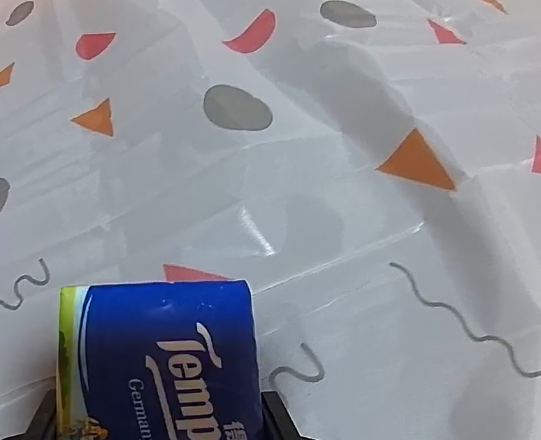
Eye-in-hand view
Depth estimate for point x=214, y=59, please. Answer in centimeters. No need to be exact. 21
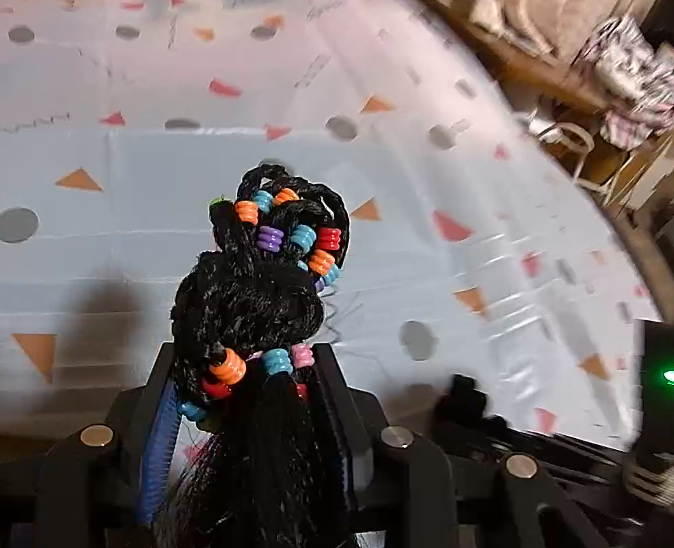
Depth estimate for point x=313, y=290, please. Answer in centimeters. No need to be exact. 12
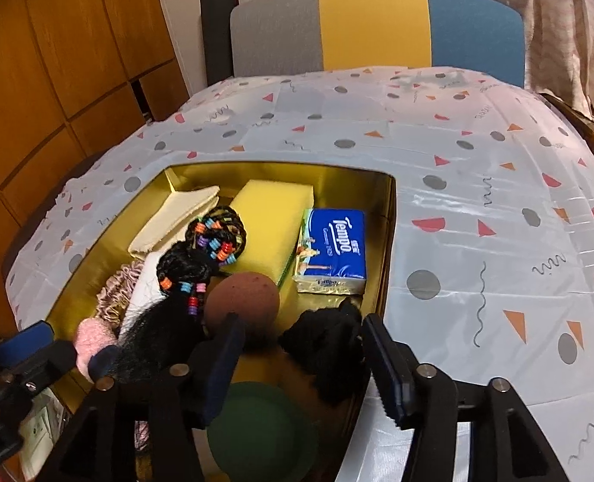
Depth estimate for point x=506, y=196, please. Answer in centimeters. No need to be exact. 26
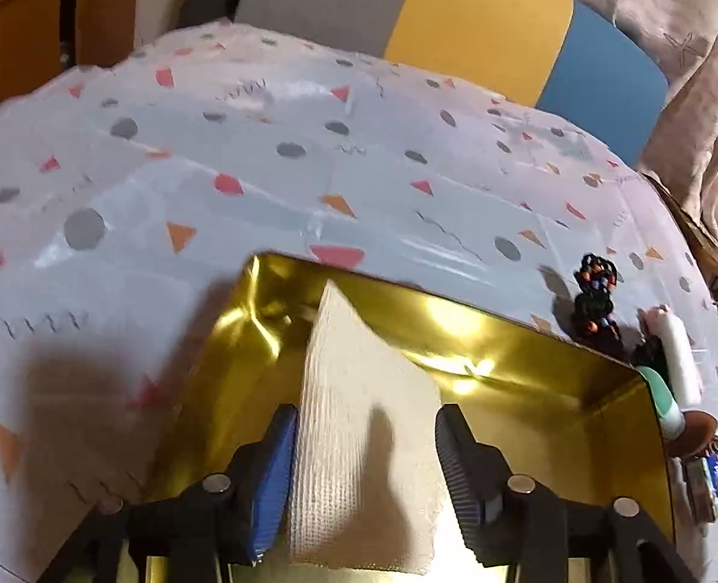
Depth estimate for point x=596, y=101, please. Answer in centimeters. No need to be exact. 71
